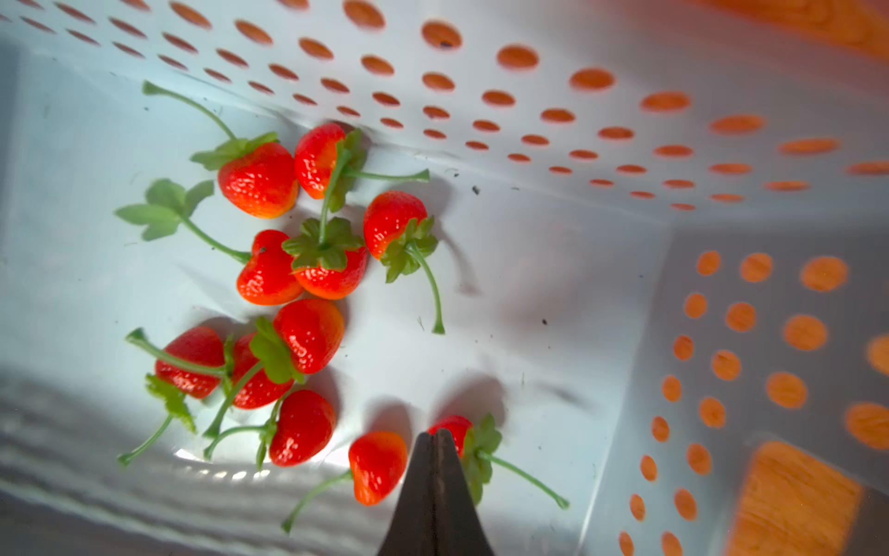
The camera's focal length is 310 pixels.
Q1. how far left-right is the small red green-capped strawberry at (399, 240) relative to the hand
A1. left 0.014 meters

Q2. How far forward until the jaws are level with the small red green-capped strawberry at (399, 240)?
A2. 0.044 meters

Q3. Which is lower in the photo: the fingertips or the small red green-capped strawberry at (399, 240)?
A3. the fingertips

